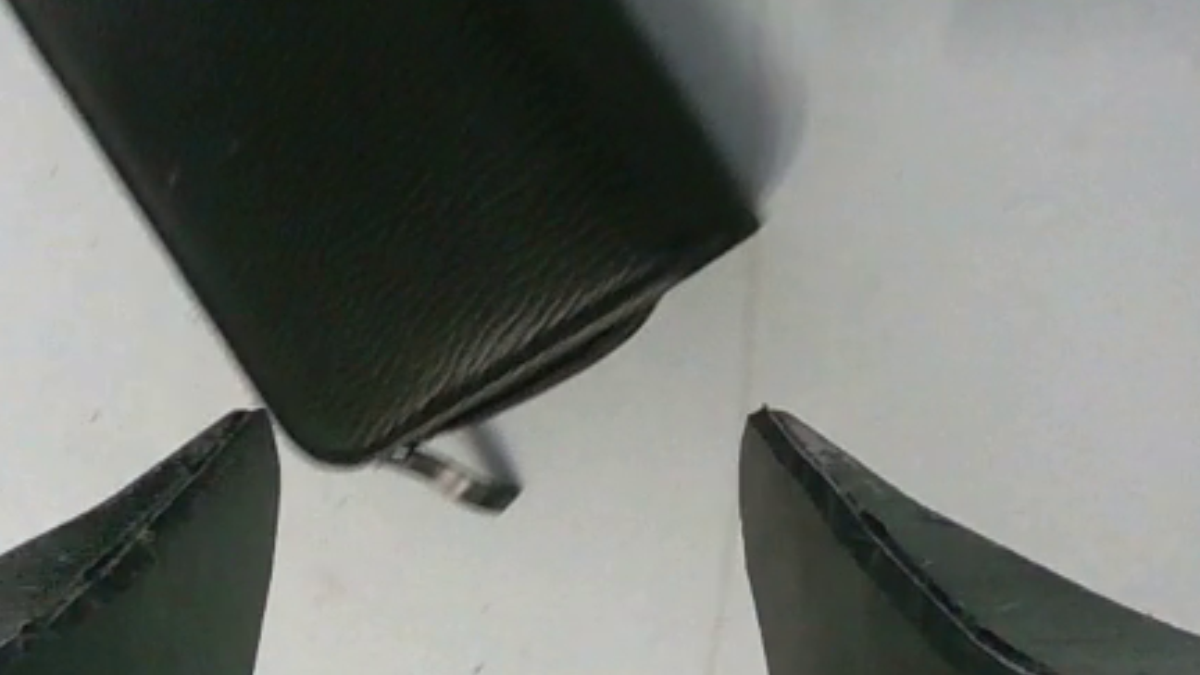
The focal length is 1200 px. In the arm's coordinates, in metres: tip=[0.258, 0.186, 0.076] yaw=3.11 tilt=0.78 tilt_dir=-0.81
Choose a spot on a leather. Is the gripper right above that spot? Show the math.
Leather: at (351, 56)
Where the gripper would land: (728, 287)
Offset right in the image ≈ -0.058 m
Offset up in the image ≈ 0.035 m
Image right, in the arm's axes = (cos(yaw), sin(yaw)) = (cos(3.11), sin(3.11)) = (-1.000, 0.032)
Image up, in the arm's axes = (-sin(yaw), cos(yaw)) = (-0.032, -1.000)
Move = offset right × image right + offset up × image up = -0.058 × (-1.000, 0.032) + 0.035 × (-0.032, -1.000) = (0.057, -0.037) m
Target = tip + move = (0.258, 0.186) + (0.057, -0.037) = (0.315, 0.149) m
Length of the move = √(0.057² + (-0.037)²) = 0.068 m
Lined up (within 0.02 m)? 0.068 ≥ 0.02, so no
